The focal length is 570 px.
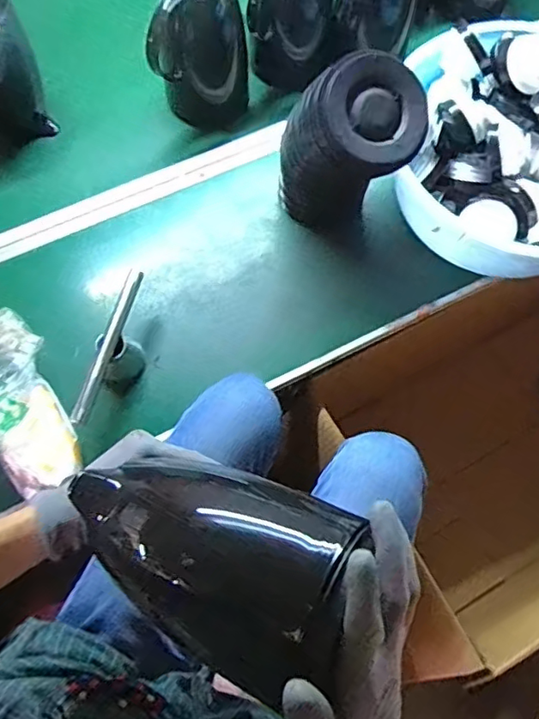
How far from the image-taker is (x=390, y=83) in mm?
589

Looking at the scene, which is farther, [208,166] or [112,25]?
[112,25]

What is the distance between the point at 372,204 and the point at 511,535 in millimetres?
665

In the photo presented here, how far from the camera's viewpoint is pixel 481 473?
1096 mm

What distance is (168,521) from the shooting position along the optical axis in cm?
46.8

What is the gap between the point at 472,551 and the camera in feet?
3.357

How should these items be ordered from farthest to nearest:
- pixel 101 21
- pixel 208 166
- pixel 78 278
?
pixel 101 21 → pixel 208 166 → pixel 78 278

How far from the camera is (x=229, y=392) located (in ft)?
2.030

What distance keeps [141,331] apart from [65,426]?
0.505 ft

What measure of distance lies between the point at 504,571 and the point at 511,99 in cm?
77.1

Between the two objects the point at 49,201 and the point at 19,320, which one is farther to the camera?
the point at 49,201

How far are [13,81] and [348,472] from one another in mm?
772

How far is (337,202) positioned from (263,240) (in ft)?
0.379

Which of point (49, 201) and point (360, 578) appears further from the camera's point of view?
point (49, 201)

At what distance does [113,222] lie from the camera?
80.3 cm

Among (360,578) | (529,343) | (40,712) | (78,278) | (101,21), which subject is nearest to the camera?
(360,578)

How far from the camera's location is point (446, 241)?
0.713 m

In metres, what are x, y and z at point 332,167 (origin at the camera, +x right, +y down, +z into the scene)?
(0.079, -0.241, 0.717)

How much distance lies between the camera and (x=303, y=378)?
2.471 feet

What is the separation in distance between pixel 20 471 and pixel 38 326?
19.5cm

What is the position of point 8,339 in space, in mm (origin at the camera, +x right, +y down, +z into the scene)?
(-304, -23, 662)

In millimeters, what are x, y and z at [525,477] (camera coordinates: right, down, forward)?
(492, 227, 1094)

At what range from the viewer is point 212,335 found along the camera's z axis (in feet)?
2.512
